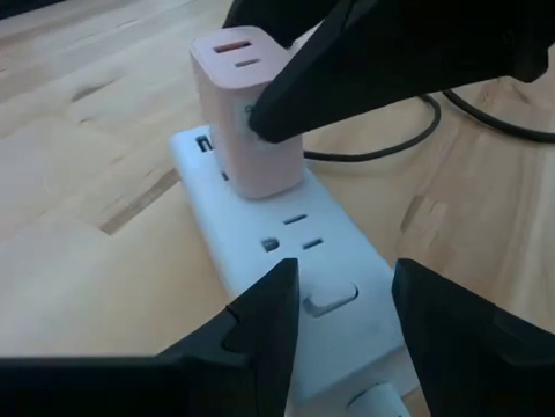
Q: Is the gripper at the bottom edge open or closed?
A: The gripper at the bottom edge is open.
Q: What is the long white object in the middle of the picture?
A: It is a power strip with outlets and a switch.
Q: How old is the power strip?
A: Can't tell from a photo.
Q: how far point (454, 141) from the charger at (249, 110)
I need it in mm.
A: 156 millimeters
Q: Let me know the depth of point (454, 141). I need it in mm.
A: 219 millimeters
